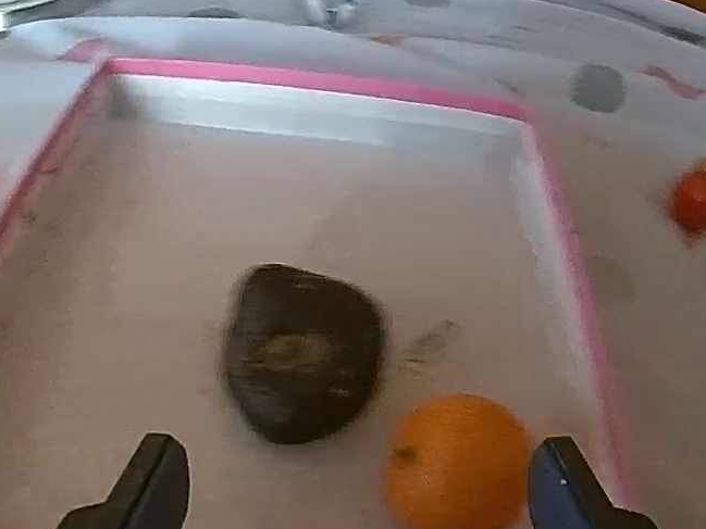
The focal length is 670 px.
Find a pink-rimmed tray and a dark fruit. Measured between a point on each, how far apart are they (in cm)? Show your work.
Pink-rimmed tray: at (550, 211), depth ≈ 23.5 cm
Dark fruit: at (301, 353), depth ≈ 17.5 cm
Offset in the image plane ≈ 9.5 cm
Depth offset = 23.5 − 17.5 = 6.0 cm
Distance = √(offset in the image plane² + depth offset²) = √(9.5² + 6.0²) = 11.2 cm
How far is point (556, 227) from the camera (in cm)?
22.8
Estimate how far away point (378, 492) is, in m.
0.177
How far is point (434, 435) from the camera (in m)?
0.155
